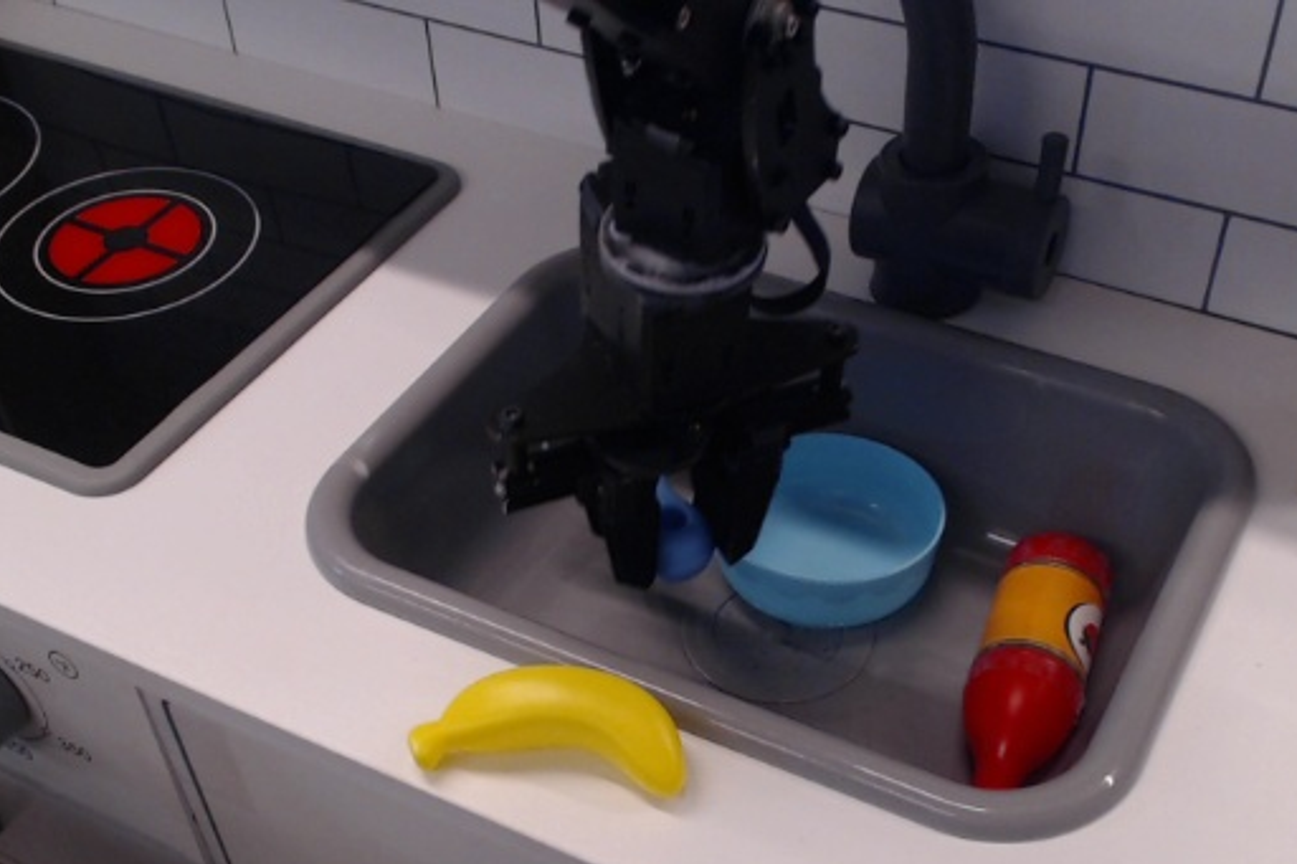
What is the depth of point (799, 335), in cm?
41.5
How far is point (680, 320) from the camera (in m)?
0.372
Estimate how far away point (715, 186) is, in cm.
33.9
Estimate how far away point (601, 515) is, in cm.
41.0
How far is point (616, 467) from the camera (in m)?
0.401
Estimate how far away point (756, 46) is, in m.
0.309
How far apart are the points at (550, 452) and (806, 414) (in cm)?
7.3
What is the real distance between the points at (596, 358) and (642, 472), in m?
0.032
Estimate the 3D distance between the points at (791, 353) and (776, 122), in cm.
9.0
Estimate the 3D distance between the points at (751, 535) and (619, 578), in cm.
4.0
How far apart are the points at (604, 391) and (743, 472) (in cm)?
4.6
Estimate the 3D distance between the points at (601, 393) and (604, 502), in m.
0.029
